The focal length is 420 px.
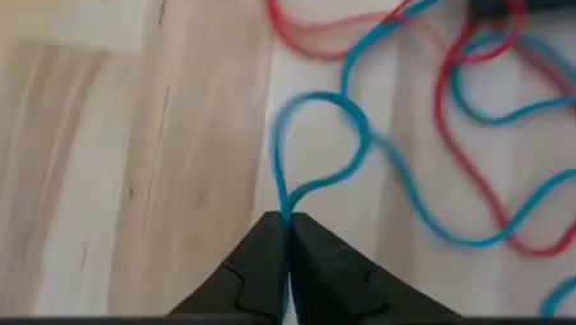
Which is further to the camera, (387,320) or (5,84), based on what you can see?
(5,84)

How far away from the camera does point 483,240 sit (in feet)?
0.503

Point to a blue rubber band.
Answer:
(329, 141)

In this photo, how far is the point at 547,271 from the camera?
0.518 ft

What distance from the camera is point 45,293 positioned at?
0.125 metres

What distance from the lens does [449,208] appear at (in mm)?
151

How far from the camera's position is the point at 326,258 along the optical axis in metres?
0.079

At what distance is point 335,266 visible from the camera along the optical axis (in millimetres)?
76

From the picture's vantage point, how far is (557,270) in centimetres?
15.9

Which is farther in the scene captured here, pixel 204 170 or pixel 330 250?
pixel 204 170

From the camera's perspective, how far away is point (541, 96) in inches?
6.23

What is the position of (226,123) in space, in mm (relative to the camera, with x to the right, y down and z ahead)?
(-21, -13, 136)

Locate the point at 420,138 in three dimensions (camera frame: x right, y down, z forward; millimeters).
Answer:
(45, -8, 149)

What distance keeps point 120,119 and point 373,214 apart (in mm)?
90

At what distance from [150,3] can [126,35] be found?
1.3 cm

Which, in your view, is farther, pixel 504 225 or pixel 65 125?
pixel 504 225

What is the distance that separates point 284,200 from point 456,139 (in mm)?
65

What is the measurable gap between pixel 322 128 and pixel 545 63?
8.6 cm
